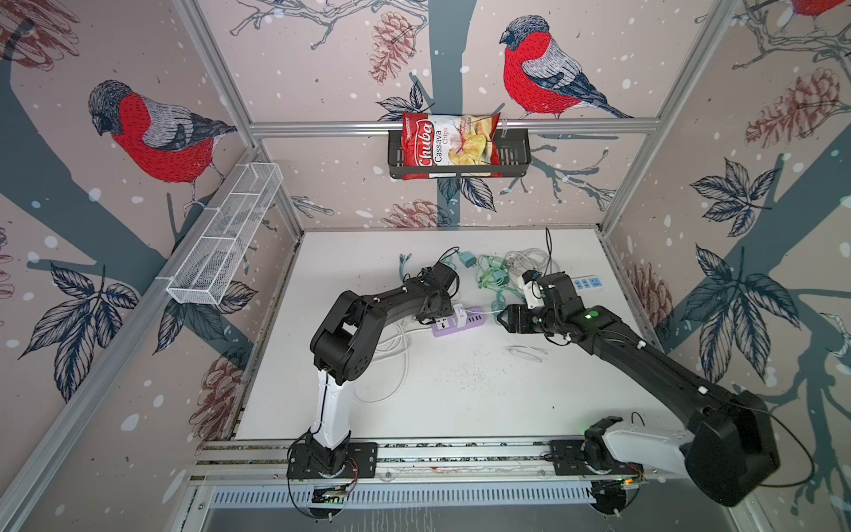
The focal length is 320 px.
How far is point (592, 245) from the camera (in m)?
1.23
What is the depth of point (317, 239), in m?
1.26
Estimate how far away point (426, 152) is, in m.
0.91
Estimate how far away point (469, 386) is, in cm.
85.8
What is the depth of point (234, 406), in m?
0.87
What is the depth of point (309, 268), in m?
1.17
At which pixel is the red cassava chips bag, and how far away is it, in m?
(434, 145), 0.908 m
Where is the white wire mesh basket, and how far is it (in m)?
(203, 271), 0.722 m
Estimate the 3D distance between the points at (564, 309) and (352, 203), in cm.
87.0
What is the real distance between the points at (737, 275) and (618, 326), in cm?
40.0
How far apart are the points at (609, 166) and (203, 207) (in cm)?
121.4
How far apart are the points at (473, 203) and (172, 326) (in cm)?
95.6
